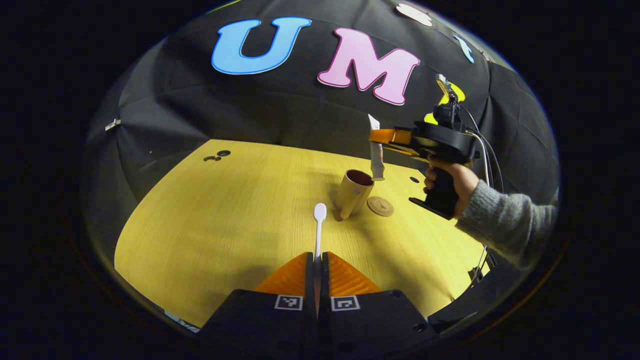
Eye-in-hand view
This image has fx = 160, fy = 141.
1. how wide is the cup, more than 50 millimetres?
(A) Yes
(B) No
(A)
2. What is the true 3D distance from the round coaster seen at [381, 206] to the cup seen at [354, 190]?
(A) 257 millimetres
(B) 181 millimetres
(B)
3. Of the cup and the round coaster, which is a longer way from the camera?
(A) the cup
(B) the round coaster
(B)
